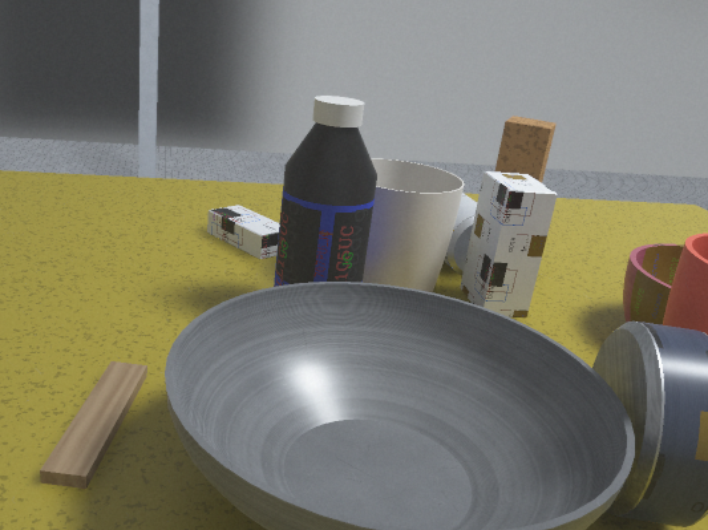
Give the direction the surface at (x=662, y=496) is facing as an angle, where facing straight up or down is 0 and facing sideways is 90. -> approx. 78 deg
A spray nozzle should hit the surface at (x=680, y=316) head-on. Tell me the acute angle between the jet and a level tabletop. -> approx. 4 deg
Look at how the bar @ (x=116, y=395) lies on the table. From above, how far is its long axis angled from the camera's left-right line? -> approx. 90 deg
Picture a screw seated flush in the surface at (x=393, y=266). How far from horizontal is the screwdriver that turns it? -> approx. 7 deg
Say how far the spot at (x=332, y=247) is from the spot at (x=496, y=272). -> approx. 13cm
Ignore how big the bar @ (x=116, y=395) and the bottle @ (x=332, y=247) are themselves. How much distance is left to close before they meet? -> approx. 11cm
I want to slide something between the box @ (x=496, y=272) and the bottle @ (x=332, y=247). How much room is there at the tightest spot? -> approx. 9cm
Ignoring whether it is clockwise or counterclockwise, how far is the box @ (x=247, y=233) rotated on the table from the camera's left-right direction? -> approx. 43 deg
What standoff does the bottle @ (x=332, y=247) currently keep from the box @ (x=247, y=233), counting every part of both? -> approx. 6cm
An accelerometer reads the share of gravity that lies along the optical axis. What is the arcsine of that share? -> approx. 21 deg
